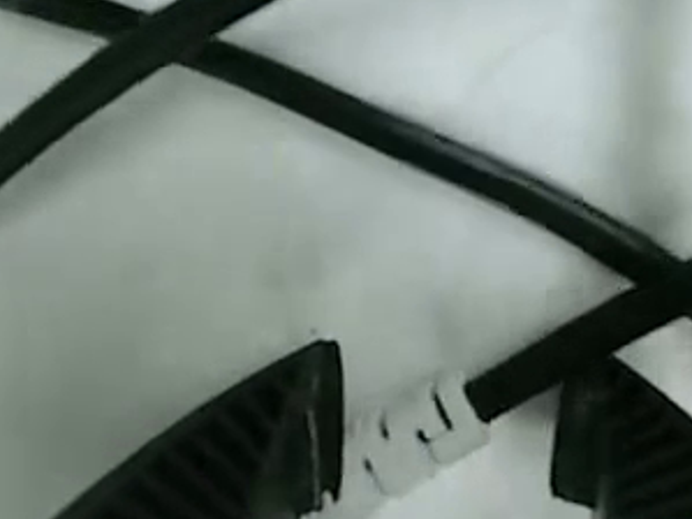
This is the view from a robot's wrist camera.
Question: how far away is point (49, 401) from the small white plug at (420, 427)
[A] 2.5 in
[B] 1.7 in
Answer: A

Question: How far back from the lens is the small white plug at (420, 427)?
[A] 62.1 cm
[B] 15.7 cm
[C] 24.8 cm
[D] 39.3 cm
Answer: B

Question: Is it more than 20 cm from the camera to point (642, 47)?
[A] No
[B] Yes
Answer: A

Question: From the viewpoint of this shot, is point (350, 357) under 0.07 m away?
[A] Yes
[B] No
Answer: B

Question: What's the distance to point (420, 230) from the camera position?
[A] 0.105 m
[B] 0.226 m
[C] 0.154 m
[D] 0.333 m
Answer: C

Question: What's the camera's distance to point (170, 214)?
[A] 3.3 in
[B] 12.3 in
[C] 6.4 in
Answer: C

